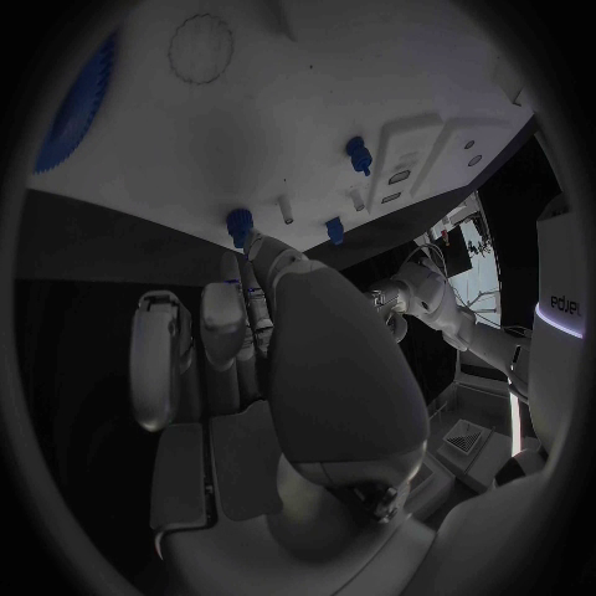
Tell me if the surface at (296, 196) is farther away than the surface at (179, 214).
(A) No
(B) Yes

B

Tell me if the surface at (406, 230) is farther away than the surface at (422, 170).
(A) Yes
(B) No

A

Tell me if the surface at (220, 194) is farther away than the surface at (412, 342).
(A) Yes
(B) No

B

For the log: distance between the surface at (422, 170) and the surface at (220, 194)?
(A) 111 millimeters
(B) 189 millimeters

B

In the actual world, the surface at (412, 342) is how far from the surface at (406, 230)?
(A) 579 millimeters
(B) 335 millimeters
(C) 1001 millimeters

C

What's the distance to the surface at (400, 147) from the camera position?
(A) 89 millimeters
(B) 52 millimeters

A

